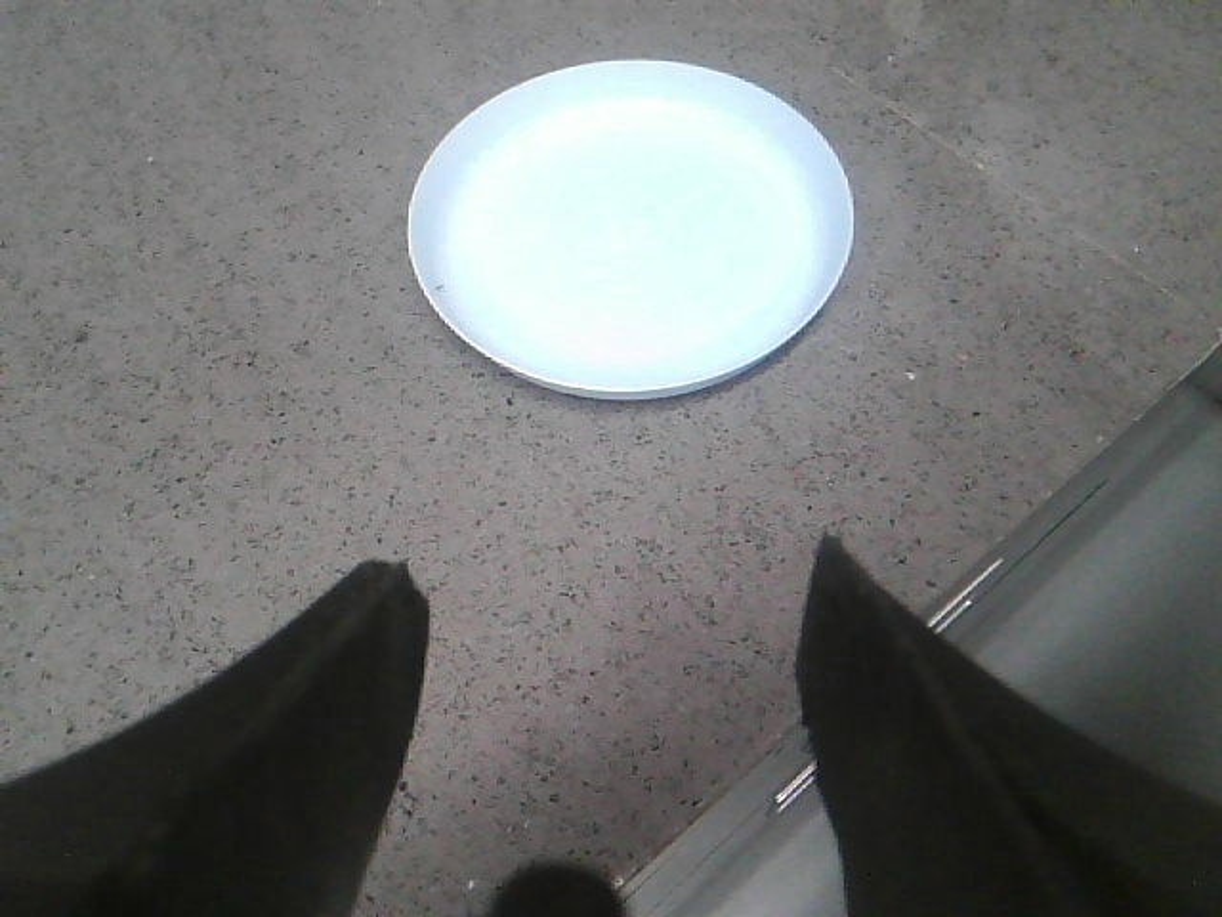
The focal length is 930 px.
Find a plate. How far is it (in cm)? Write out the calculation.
Pixel: (631, 226)
Endpoints: (407, 229), (852, 229)
Apparent size = 852 − 407 = 445 px
Physical size ≈ 18.3 cm
Distance = focal length × physical size ÷ apparent size = 930 × 18.3 ÷ 445 = 38.2 cm
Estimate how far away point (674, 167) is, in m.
0.423
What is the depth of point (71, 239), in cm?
42.1
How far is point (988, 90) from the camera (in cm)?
44.6
